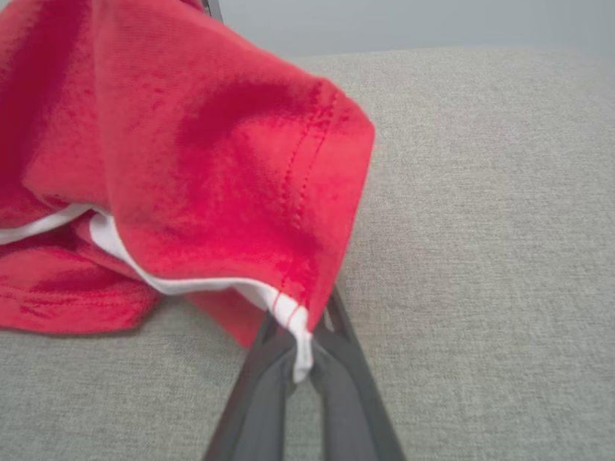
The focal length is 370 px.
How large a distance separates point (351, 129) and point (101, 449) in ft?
0.444

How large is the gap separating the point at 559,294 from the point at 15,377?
8.91 inches

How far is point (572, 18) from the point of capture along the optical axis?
59.4 cm

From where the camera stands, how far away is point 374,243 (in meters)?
0.173

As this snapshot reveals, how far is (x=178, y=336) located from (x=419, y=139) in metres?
0.177

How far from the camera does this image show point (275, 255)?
9.8 centimetres

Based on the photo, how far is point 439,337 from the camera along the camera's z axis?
0.459 feet

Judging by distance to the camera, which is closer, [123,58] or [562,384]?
[123,58]

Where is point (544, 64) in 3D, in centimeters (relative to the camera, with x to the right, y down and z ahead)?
(19.5, -13.7, 30.9)

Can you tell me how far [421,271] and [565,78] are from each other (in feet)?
0.775

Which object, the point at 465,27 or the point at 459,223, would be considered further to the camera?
the point at 465,27

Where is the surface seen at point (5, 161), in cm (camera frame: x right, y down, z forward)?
(-11.5, -2.6, 13.5)

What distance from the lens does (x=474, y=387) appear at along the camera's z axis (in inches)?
4.97

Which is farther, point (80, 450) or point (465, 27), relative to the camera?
point (465, 27)

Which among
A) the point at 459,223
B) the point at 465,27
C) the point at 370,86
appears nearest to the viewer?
the point at 459,223

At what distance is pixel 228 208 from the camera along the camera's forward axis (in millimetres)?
102

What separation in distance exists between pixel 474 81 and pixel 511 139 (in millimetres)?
85

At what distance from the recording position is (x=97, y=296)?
15.4 cm

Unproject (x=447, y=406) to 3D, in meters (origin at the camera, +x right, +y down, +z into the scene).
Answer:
(0.048, 0.061, 0.123)

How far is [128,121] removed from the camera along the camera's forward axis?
0.325 feet

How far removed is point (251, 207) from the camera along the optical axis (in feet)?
0.328

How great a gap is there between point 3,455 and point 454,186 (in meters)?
0.230

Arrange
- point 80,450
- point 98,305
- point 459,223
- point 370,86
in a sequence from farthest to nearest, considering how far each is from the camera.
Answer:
point 370,86, point 459,223, point 98,305, point 80,450
